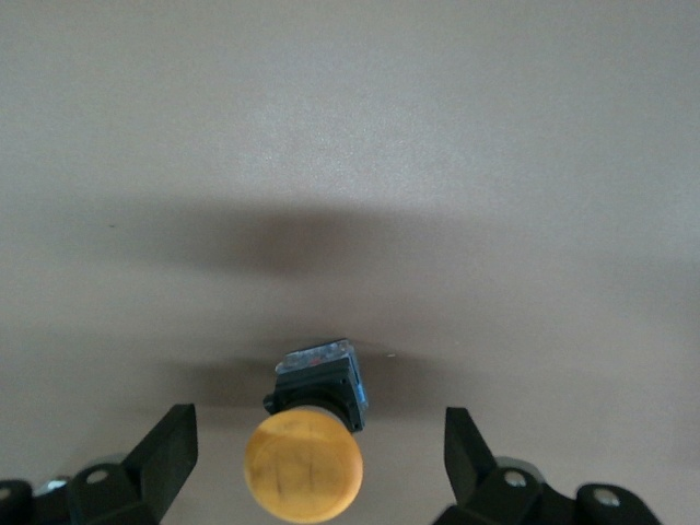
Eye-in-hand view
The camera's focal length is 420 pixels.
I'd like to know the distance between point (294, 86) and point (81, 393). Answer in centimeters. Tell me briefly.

approx 17.9 cm

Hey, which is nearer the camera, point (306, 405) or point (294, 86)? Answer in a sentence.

It's point (306, 405).

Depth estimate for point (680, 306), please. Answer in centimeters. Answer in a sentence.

It's roughly 21.4 cm from the lens.

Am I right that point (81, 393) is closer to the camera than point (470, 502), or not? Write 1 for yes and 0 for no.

0

